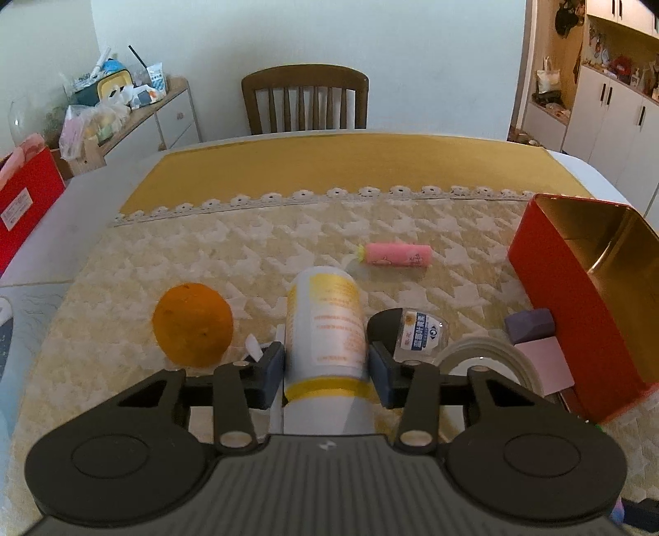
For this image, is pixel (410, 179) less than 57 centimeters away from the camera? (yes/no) Yes
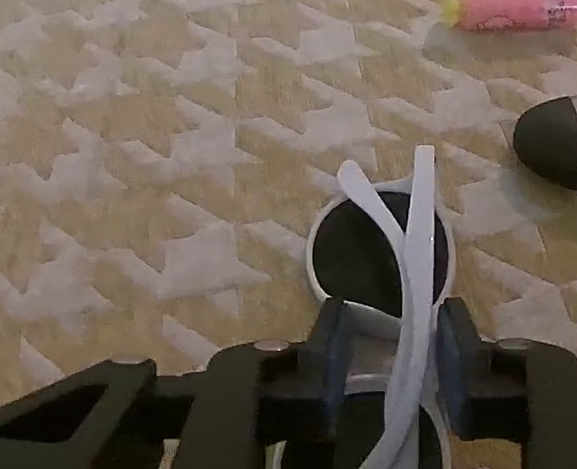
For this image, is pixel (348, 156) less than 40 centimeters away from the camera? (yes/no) Yes
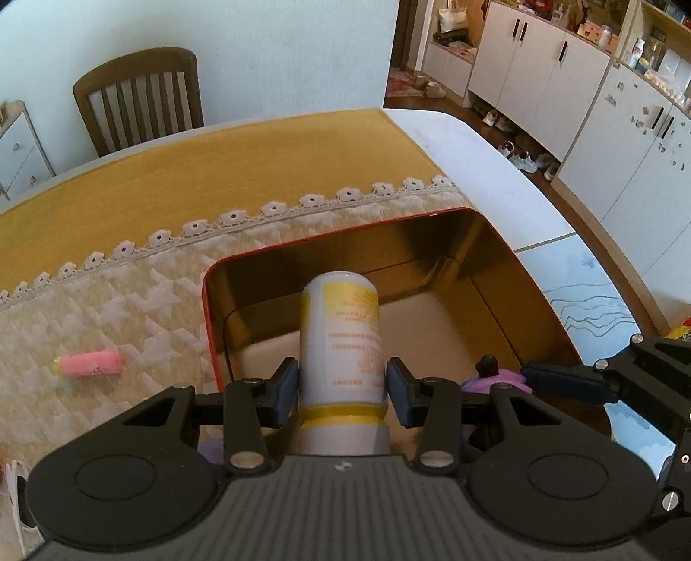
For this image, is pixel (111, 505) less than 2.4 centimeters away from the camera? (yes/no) No
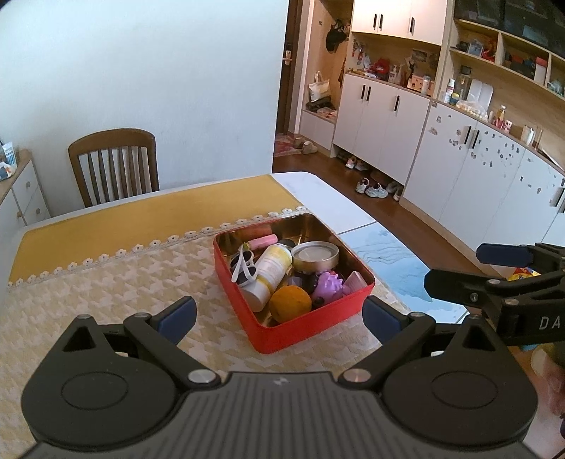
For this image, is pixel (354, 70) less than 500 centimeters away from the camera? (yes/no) Yes
